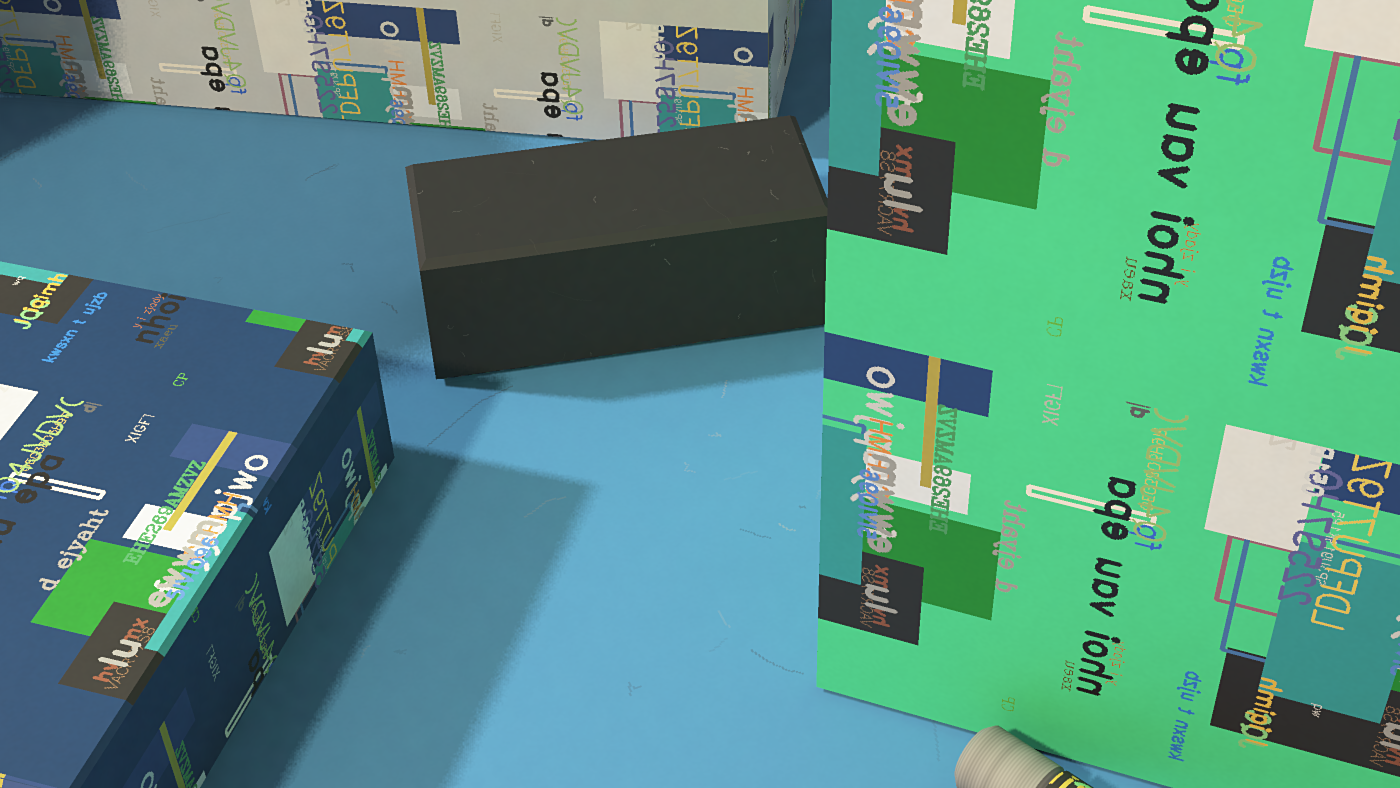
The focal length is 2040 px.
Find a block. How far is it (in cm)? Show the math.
Pixel: (619, 245)
Edges: (610, 139), (639, 350)
Apparent span = √((639 − 610)² + (350 − 139)²) = 213 px
Real span ≈ 3.5 cm
Distance from the camera = focal length × real span ÷ apparent span = 2040 × 3.5 ÷ 213 = 33.5 cm
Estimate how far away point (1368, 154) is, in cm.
19.5
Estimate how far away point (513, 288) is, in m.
0.318
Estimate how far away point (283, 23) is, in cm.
37.0
